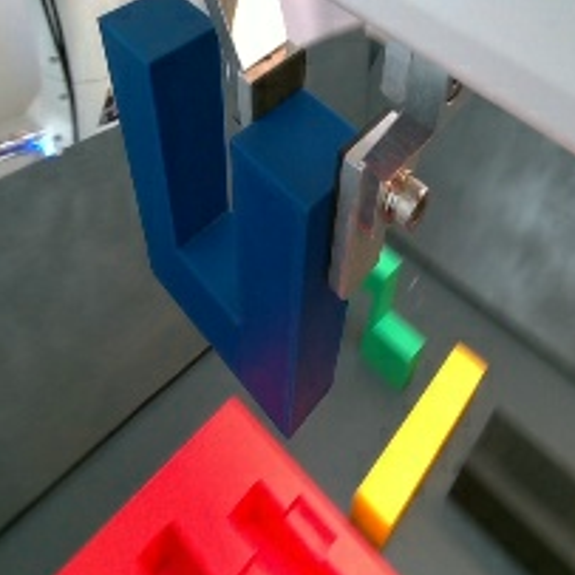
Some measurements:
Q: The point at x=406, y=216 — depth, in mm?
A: 114 millimetres
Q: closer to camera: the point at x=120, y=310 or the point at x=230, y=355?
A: the point at x=230, y=355
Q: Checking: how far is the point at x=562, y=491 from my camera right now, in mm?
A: 429 millimetres
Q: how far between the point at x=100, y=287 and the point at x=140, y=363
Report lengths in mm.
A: 71 millimetres
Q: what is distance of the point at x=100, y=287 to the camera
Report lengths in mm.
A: 437 millimetres
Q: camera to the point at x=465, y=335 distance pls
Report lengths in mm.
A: 577 millimetres
